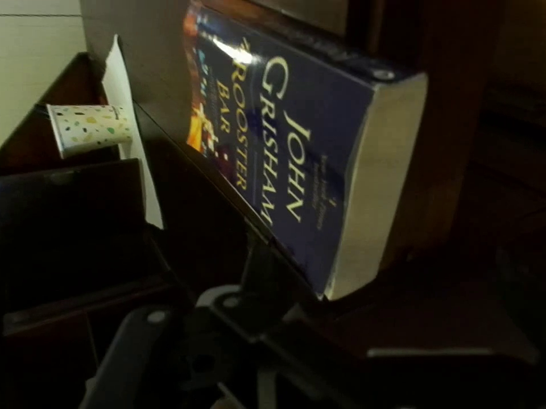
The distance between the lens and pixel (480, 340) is 29 cm.
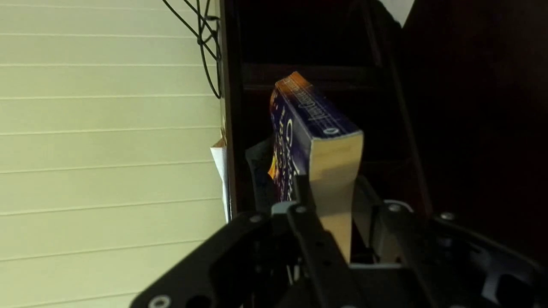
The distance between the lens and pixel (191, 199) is 65 cm.
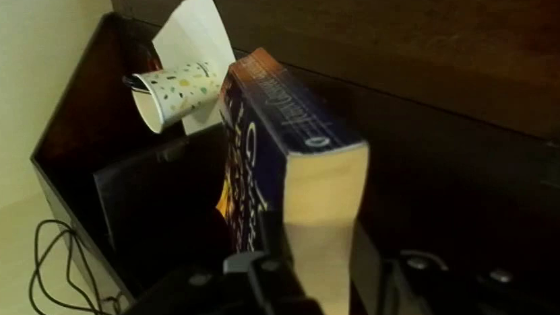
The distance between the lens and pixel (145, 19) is 87 cm.
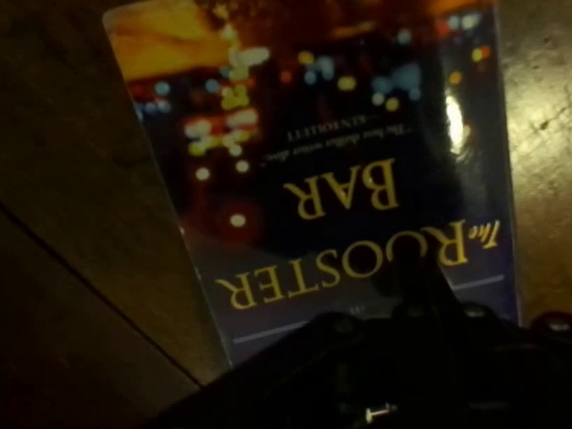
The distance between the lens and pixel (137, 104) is 16 cm.
